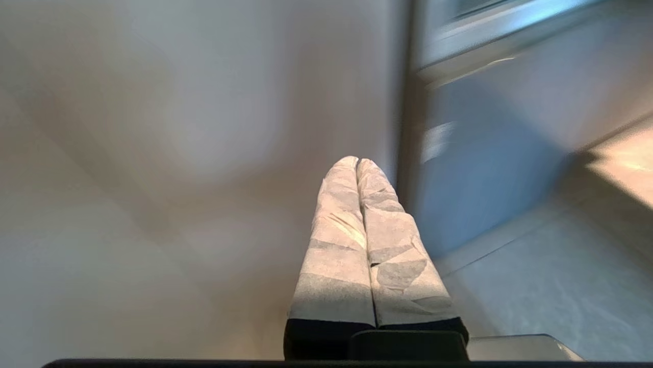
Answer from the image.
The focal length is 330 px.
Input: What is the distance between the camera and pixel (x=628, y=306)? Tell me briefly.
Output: That's 41.5 inches.
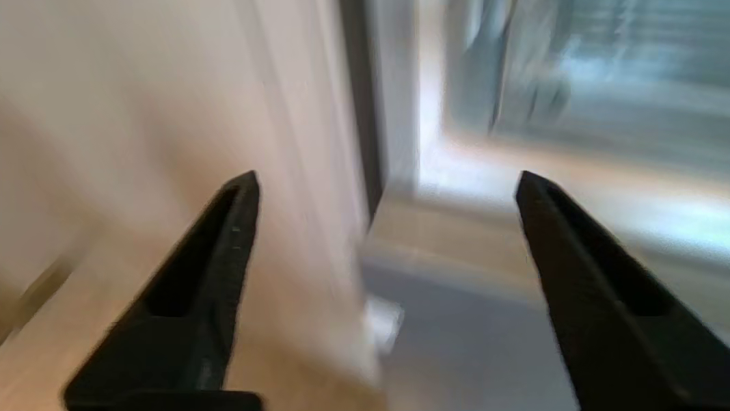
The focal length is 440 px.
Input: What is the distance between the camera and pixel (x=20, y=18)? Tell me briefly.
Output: That's 16.2 inches.
